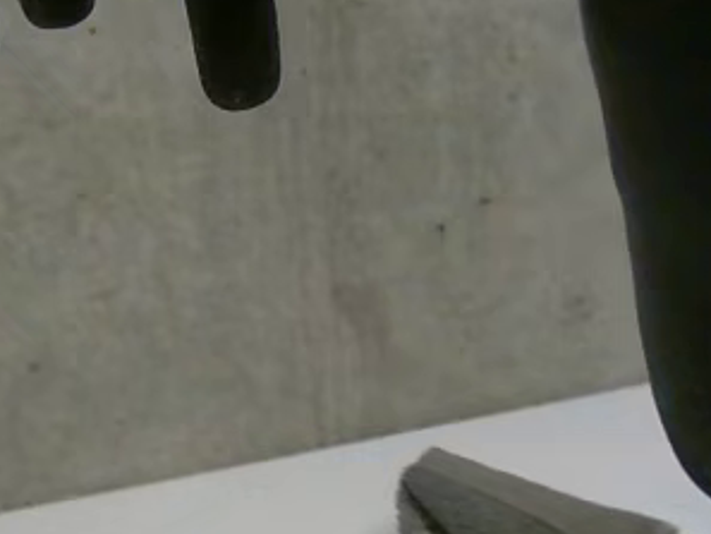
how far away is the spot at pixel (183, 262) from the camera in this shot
roughly 64.1 cm
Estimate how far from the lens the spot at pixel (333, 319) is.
roughly 68.8 cm
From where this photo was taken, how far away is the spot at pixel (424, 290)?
roughly 71.0 cm
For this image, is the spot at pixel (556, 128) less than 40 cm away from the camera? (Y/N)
N
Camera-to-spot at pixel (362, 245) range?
roughly 68.7 cm
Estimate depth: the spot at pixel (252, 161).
roughly 64.8 cm
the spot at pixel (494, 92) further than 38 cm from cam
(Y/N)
Y
